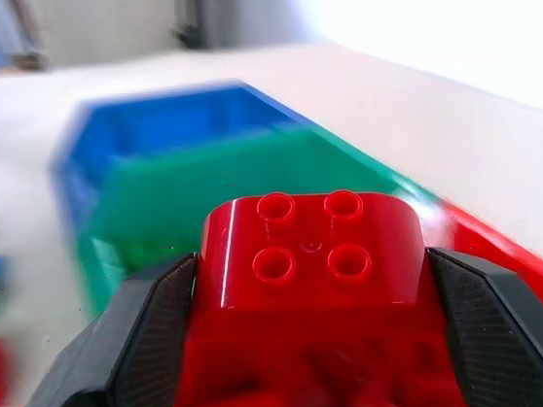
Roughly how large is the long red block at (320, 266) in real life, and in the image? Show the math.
Physical span ≈ 5.5 cm
Edges: (199, 266), (424, 266)
Span in pixels = 424 − 199 = 225 px
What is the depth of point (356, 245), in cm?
9.0
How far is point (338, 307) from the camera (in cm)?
8.3
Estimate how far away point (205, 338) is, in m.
0.086
